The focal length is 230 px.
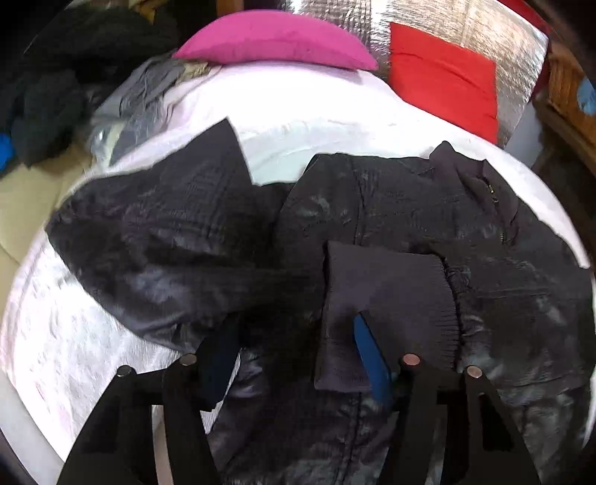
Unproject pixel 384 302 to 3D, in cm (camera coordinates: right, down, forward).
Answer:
(5.1, 2.7, 12.5)

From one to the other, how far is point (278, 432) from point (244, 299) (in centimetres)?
7.6

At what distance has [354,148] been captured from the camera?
282 millimetres

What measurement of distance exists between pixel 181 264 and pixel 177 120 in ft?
1.447

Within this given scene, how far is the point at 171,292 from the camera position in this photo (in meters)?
0.109

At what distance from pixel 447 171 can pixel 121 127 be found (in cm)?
53.7

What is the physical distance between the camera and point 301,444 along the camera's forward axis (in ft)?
0.303

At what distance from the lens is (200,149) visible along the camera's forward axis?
15.6cm

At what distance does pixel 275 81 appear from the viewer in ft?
1.101

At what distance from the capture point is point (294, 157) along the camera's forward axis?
0.259 meters

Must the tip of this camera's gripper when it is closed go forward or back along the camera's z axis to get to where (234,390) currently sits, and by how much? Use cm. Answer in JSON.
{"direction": "back", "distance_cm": 2.5}

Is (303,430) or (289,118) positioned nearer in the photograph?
(303,430)

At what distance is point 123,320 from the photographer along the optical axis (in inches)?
4.24

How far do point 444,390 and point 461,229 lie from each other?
186 millimetres

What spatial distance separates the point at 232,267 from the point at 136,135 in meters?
0.419

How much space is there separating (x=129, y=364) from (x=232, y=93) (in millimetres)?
457

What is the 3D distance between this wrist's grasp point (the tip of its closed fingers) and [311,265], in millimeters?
33

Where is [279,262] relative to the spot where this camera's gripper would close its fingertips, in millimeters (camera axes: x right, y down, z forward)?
(-11, -31, 11)

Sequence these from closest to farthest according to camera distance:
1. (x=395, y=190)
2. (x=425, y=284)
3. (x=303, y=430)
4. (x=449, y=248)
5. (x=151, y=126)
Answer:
(x=303, y=430) < (x=425, y=284) < (x=449, y=248) < (x=395, y=190) < (x=151, y=126)

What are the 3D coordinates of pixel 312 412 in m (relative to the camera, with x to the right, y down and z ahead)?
(0.009, 0.085, 0.105)

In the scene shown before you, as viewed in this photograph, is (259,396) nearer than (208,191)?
Yes

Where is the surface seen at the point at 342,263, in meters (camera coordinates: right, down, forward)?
(0.028, 0.004, 0.141)

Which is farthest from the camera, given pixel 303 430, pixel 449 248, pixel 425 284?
pixel 449 248

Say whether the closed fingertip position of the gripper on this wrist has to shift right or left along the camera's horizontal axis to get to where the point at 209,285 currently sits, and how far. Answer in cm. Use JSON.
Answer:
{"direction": "left", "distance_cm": 4.5}

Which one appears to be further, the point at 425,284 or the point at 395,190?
the point at 395,190

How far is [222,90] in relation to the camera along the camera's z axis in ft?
1.144

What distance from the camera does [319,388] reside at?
112 mm
